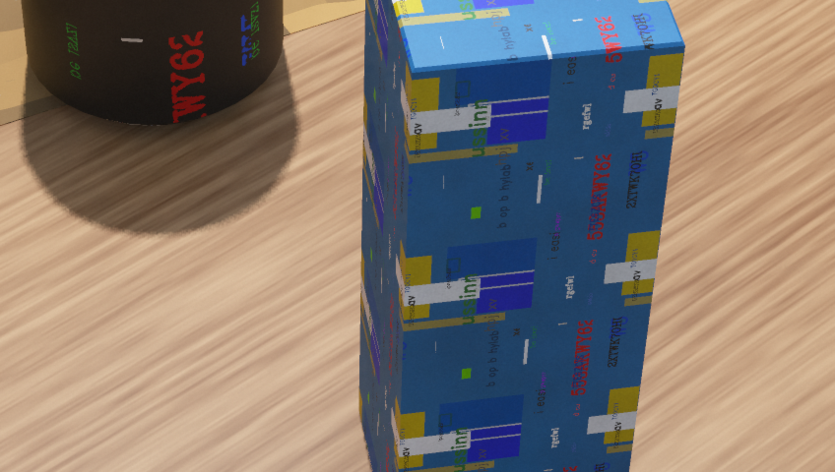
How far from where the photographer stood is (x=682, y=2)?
92.3 cm

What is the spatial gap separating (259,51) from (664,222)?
0.149m

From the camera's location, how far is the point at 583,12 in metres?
0.614

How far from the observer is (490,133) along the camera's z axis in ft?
2.019

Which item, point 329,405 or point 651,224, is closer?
point 651,224

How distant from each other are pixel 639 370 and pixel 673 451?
88 mm

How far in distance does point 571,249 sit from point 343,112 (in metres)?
0.239

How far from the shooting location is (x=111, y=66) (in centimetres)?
84.2

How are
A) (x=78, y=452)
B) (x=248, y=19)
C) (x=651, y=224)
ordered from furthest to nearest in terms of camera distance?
(x=248, y=19)
(x=78, y=452)
(x=651, y=224)

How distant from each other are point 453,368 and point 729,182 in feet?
0.696

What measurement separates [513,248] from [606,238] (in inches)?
0.95

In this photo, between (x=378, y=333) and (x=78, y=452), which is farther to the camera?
(x=78, y=452)

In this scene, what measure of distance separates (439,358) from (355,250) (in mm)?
162

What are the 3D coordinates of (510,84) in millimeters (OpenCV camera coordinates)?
(22, -36, 605)

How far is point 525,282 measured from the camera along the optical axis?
25.78 inches

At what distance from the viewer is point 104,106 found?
0.855m

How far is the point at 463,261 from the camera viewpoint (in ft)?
2.116

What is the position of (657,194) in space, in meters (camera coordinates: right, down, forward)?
(0.061, -0.011, 0.641)

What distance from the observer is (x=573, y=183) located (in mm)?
633

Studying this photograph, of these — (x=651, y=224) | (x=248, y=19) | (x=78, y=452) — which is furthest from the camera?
(x=248, y=19)

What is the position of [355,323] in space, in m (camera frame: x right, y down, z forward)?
(-0.020, 0.028, 0.804)

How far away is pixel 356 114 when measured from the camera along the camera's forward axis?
874 mm
